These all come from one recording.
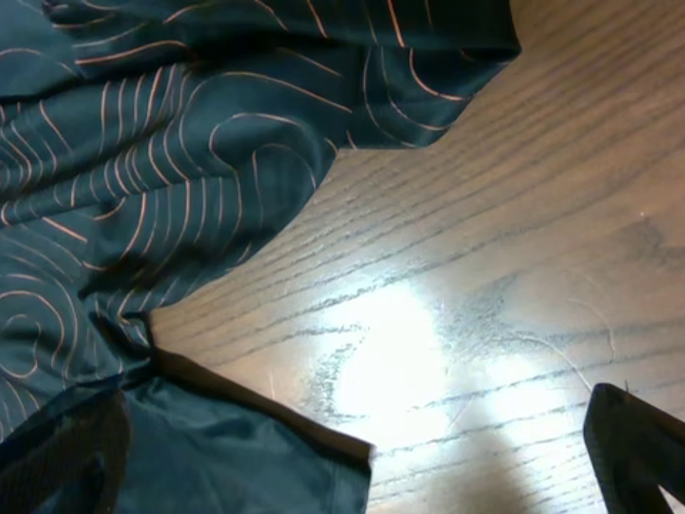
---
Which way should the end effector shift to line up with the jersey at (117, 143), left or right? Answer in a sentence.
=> To line up with the jersey at (117, 143), the gripper must shift left.
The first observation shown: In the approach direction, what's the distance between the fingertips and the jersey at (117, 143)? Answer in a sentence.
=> The along-axis distance from the fingertips to the jersey at (117, 143) works out to 14.1 cm.
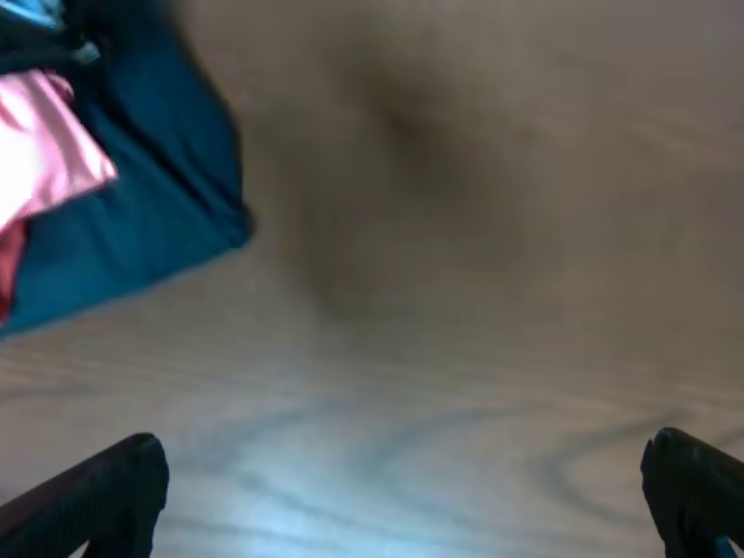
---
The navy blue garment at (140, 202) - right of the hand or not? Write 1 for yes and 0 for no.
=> 0
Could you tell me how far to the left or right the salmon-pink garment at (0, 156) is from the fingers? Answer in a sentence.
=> The lateral move that lines the hand up with the salmon-pink garment at (0, 156) is 16.6 cm to the left.
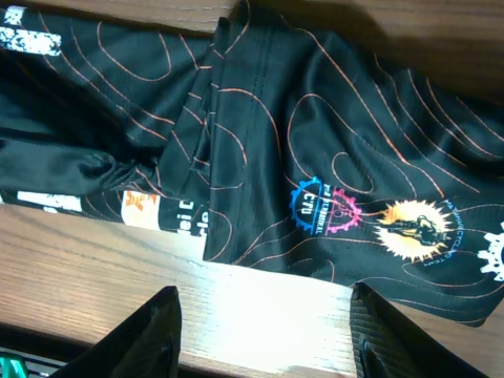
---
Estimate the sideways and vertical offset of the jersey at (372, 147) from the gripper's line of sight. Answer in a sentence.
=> Depth aside, aligning with the jersey at (372, 147) needs a move of 4.8 cm to the right and 2.4 cm up.
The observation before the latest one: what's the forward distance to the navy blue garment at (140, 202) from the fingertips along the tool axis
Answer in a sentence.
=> The along-axis distance from the fingertips to the navy blue garment at (140, 202) works out to 18.0 cm.
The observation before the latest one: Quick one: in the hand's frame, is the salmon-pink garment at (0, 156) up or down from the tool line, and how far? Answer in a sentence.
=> Looking through the wrist camera, the vertical separation between the gripper's forward line and the salmon-pink garment at (0, 156) is 2.8 cm up.
